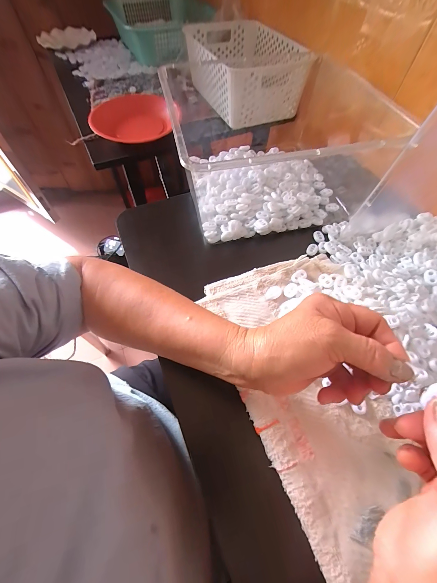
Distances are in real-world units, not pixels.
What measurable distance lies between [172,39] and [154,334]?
0.86 m

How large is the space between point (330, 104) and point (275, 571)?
0.81 metres

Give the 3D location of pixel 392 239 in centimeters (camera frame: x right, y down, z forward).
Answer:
(26.2, -7.9, 37.2)

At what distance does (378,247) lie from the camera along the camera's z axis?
0.37 meters

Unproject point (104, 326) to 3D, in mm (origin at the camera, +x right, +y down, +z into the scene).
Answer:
(-124, 37, 267)

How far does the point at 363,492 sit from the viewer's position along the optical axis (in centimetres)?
22.4

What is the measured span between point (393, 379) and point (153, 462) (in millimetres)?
252

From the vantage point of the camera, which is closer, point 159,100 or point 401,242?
point 401,242

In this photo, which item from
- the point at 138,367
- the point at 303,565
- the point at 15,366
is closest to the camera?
the point at 15,366

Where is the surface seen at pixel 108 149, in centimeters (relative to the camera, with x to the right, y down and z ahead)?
(-24.5, -31.7, 55.2)

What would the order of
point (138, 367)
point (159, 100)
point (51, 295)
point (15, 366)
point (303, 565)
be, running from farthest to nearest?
point (159, 100)
point (138, 367)
point (303, 565)
point (51, 295)
point (15, 366)

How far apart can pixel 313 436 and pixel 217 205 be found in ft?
1.11

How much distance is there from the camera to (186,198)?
436 millimetres

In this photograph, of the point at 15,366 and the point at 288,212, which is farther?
the point at 288,212

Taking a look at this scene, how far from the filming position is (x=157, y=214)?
432 mm

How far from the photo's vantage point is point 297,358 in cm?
17.9

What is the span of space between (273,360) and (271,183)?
1.140 ft

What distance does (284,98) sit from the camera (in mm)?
544

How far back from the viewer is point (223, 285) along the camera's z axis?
34.3 cm

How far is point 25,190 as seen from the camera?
118.4 cm

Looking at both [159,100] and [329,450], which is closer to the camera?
[329,450]

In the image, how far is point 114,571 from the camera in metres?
0.16

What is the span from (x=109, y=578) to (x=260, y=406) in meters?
0.16
